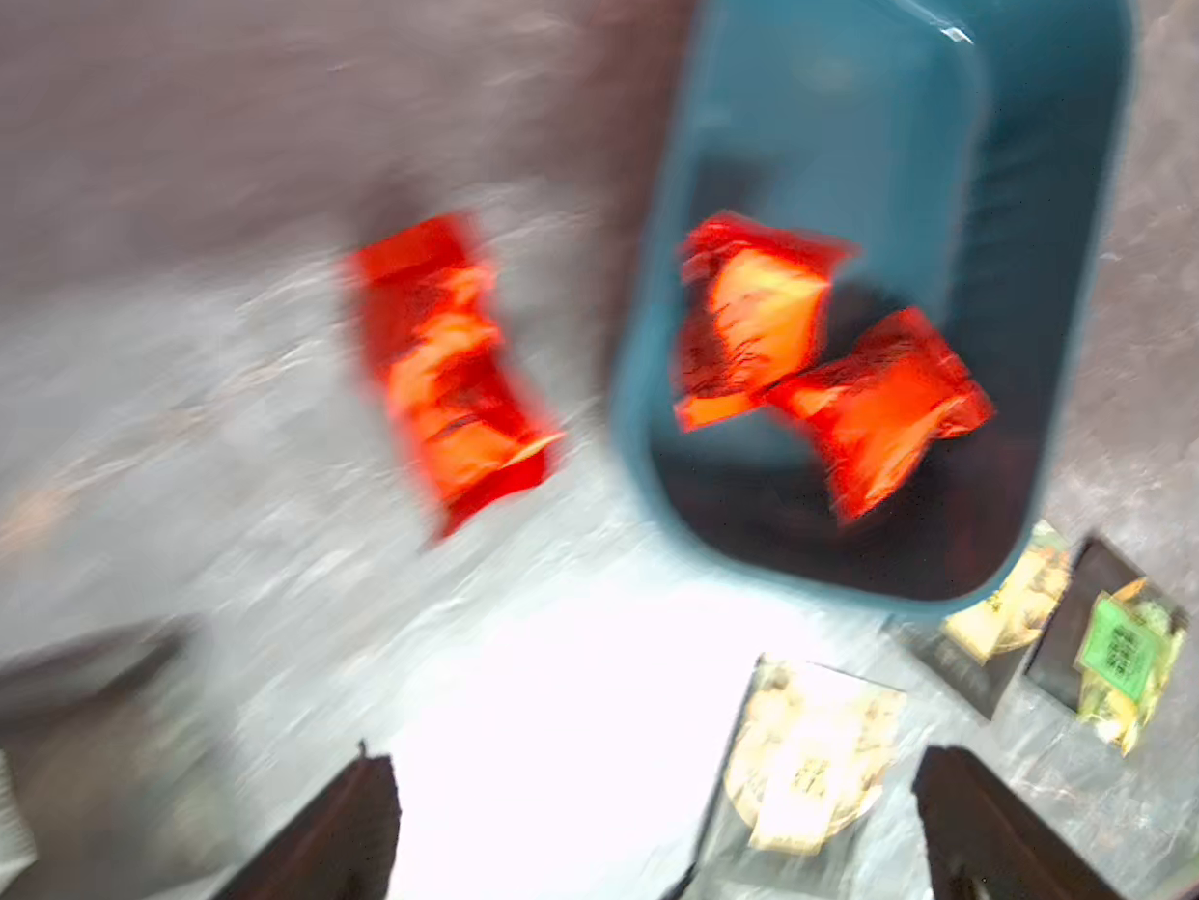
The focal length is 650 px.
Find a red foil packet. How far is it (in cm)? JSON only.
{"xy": [760, 277], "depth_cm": 20.8}
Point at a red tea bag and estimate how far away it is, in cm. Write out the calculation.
Position in the image: (895, 398)
Opposite edges: (849, 354), (917, 465)
Size in the image = √((917 - 849)² + (465 - 354)²) = 130 px
Physical size ≈ 4.5 cm
Depth = focal length · physical size / size in the image = 650 · 4.5 / 130 = 22.5 cm
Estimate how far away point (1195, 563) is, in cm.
36.3
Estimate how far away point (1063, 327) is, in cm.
24.0
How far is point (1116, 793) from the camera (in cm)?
35.1
